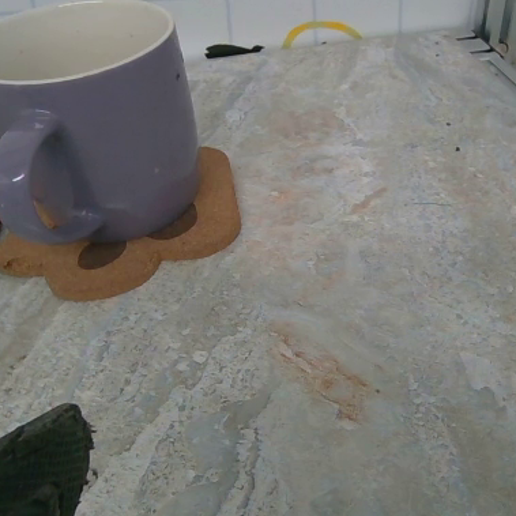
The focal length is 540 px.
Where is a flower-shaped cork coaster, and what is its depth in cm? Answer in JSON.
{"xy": [82, 270], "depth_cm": 24.2}
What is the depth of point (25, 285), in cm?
24.4
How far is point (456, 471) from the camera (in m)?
0.179
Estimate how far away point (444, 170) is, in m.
0.304
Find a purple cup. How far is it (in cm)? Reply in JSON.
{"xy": [79, 90], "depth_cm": 19.5}
